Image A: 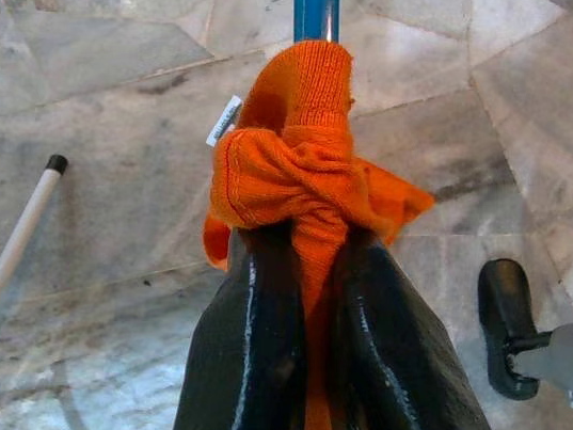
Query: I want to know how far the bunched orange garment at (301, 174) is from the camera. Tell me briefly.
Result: Somewhere near 7.6 cm.
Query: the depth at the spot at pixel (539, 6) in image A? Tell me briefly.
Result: 63.9 cm, roughly.
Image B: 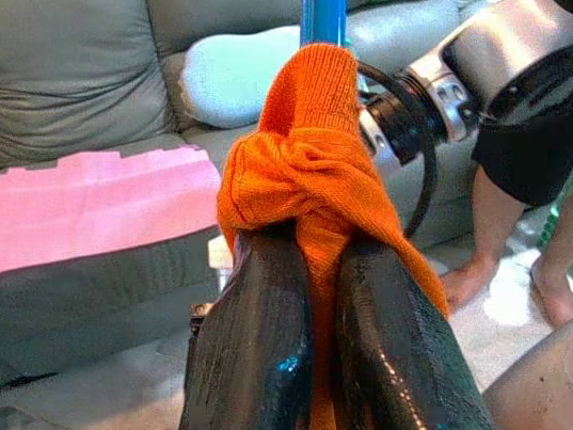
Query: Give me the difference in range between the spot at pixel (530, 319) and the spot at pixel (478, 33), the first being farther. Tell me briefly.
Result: Something like 79.1 cm.
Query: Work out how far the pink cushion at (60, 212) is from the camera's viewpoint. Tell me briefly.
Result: About 86.3 cm from the camera.
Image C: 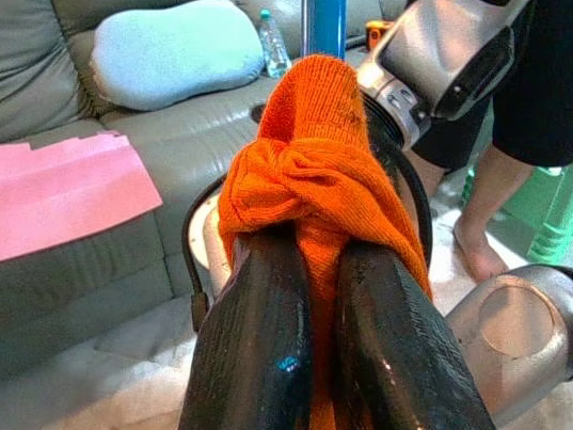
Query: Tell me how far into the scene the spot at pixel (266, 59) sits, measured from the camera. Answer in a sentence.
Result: It's 120.7 cm away.
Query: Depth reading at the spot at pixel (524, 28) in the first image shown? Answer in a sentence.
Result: The spot at pixel (524, 28) in the first image shown sits about 63.9 cm away.
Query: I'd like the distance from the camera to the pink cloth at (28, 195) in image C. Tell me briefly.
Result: Roughly 82.0 cm from the viewpoint.
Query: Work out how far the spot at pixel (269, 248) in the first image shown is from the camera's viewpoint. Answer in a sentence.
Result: Its depth is about 7.3 cm.
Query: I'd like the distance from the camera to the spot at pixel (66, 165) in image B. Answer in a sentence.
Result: That's 99.0 cm.
